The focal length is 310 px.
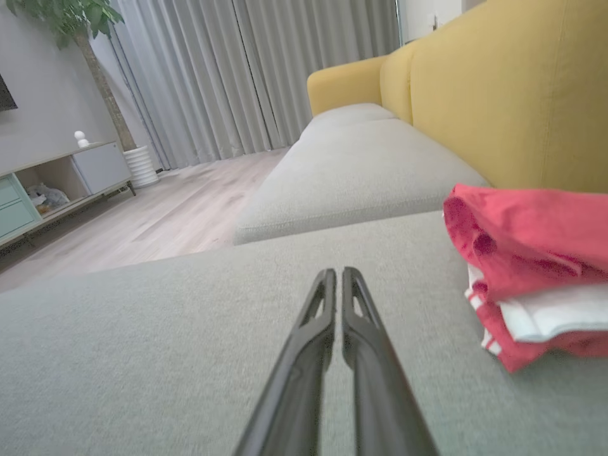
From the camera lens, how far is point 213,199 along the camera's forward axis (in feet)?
7.374

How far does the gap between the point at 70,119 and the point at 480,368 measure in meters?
3.551

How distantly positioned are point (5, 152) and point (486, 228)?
10.060 feet

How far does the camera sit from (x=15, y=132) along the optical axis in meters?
2.402

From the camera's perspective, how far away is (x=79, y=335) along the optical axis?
322 mm

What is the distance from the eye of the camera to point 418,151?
79.6 centimetres

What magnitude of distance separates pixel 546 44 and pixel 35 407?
731 mm

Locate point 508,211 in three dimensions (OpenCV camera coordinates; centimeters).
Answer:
(13.5, -1.1, 19.4)

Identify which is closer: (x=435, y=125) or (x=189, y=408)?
(x=189, y=408)

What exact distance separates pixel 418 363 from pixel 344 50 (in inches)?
142.81

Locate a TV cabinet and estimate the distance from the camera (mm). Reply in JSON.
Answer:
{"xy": [6, 196], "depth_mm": 1931}

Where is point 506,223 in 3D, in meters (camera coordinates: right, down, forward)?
(0.129, -0.004, 0.188)

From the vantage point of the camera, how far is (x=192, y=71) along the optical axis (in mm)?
3546

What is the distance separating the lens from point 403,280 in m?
0.273

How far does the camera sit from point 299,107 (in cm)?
354.3

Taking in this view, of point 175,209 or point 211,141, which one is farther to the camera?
point 211,141

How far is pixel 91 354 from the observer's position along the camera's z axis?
28.6 cm

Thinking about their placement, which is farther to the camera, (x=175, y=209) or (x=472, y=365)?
(x=175, y=209)
